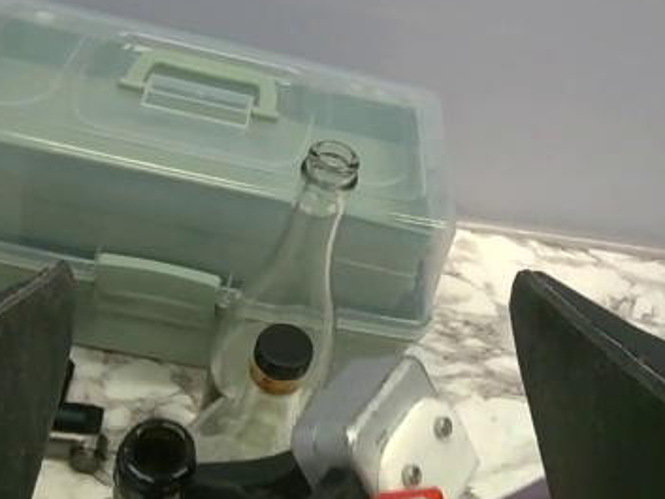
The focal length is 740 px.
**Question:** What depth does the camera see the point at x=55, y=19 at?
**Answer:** Approximately 22.9 inches.

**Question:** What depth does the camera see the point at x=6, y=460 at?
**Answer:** Approximately 4.7 inches.

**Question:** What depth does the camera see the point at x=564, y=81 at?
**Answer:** Approximately 29.4 inches.

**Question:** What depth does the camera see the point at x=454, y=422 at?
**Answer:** Approximately 8.6 inches.

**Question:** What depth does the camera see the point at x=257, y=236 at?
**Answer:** Approximately 21.0 inches.

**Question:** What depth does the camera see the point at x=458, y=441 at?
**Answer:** Approximately 8.6 inches.

